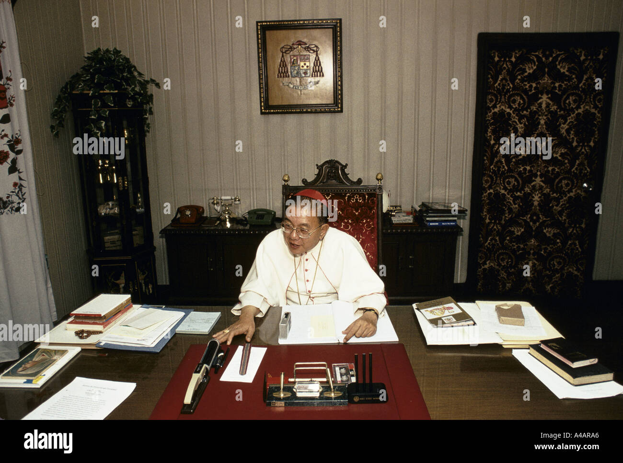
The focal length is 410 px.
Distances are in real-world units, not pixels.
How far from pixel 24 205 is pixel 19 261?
1.23ft

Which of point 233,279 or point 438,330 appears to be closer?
point 438,330

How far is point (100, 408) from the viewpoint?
1.19 m

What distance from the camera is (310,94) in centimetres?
379

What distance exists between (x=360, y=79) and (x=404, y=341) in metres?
2.88

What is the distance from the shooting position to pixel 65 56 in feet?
11.4

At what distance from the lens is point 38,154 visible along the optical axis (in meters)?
3.12

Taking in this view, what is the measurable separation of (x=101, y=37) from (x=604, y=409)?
4480 mm

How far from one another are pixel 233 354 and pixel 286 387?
326 mm

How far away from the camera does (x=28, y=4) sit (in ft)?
9.79

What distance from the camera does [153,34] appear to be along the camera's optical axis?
378cm

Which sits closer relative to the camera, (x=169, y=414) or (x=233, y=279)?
(x=169, y=414)

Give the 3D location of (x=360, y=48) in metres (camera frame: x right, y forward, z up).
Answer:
(0.45, 3.73, 1.68)

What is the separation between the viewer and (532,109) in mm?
3775

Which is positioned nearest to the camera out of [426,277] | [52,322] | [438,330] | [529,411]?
[529,411]

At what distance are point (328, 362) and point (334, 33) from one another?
10.5 feet

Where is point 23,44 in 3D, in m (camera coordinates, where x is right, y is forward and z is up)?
(-2.08, 2.93, 1.35)

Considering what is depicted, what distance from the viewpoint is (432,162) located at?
3.94m

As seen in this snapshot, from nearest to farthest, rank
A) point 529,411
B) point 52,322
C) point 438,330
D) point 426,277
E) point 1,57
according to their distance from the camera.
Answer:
point 529,411 → point 438,330 → point 1,57 → point 52,322 → point 426,277

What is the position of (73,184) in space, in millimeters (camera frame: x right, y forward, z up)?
(-2098, 3584, 413)

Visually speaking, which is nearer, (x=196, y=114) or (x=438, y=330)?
(x=438, y=330)

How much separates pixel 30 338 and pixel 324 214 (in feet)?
7.76
